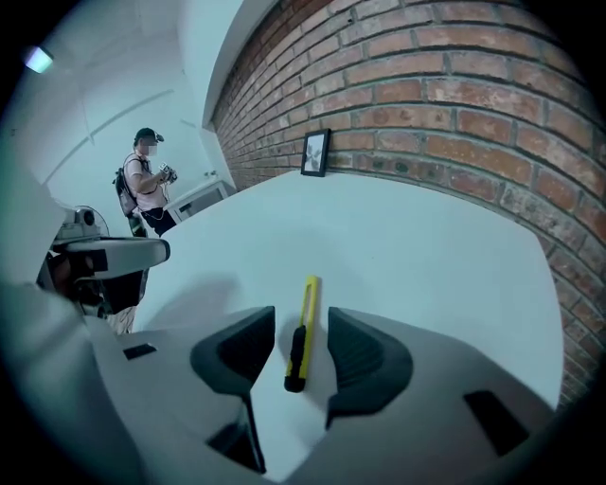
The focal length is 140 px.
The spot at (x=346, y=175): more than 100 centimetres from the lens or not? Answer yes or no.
No.
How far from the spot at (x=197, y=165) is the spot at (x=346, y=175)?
About 201.5 centimetres.
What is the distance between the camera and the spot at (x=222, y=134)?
About 118.4 centimetres.
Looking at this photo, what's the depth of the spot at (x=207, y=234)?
About 29.2 centimetres.
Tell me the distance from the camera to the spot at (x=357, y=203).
About 26.5 centimetres.
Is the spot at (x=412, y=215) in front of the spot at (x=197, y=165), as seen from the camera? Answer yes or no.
Yes.
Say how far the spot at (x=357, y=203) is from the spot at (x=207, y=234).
About 33.2 centimetres.
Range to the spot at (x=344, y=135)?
About 35.1 centimetres.
